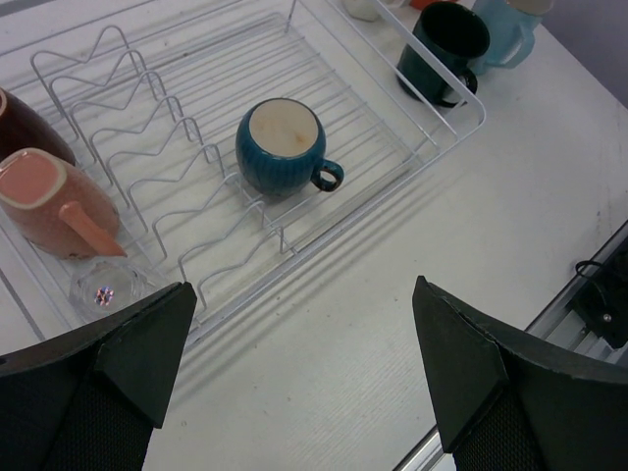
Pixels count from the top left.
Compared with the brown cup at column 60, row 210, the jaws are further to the right in the image.
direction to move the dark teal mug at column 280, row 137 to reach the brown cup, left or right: left
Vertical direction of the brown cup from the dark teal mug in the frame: down
